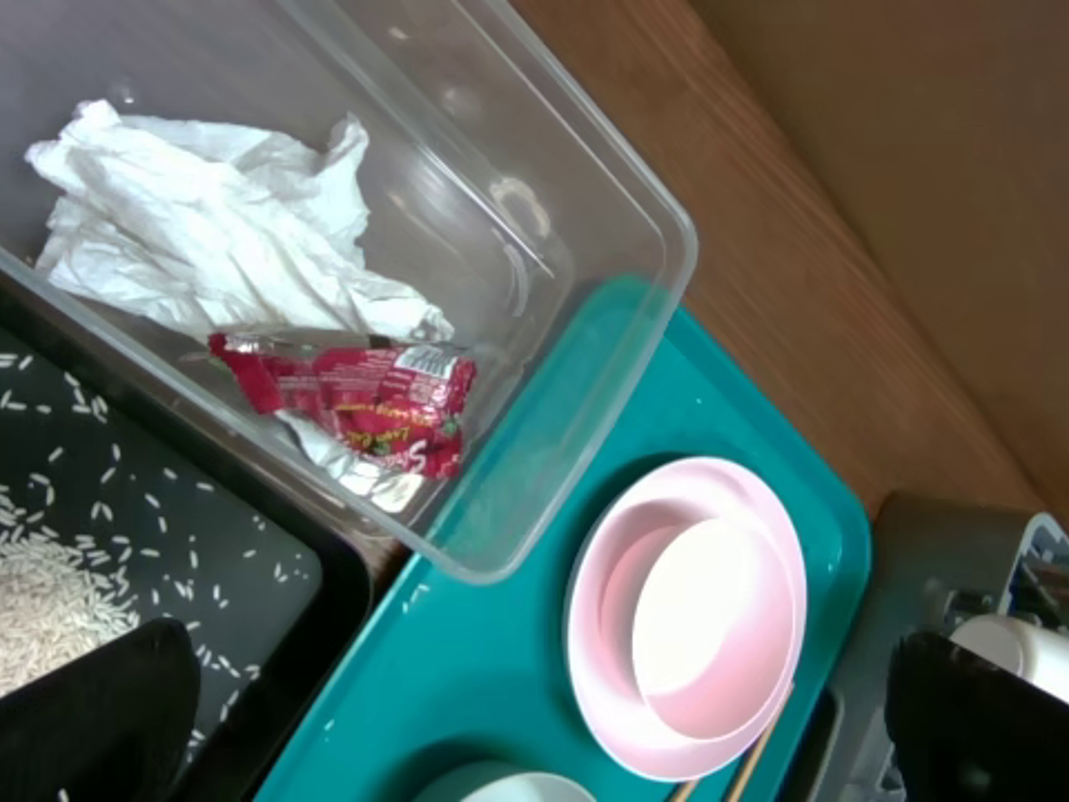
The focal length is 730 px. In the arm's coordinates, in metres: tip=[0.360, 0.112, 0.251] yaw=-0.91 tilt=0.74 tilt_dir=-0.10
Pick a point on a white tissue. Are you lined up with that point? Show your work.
White tissue: at (210, 214)
Where the gripper would land, going straight down: (229, 505)
Offset right in the picture ≈ -0.016 m
Offset up in the picture ≈ 0.113 m
Picture right, in the arm's axes = (cos(yaw), sin(yaw)) = (cos(-0.91), sin(-0.91)) = (0.614, -0.790)
Picture up, in the arm's axes = (-sin(yaw), cos(yaw)) = (0.790, 0.614)
Move = offset right × picture right + offset up × picture up = -0.016 × (0.614, -0.790) + 0.113 × (0.790, 0.614) = (0.079, 0.082) m
New position = tip + move = (0.360, 0.112) + (0.079, 0.082) = (0.439, 0.194) m
Length of the move = √(0.079² + 0.082²) = 0.114 m
Lined up (within 0.02 m)? 0.114 ≥ 0.02, so no
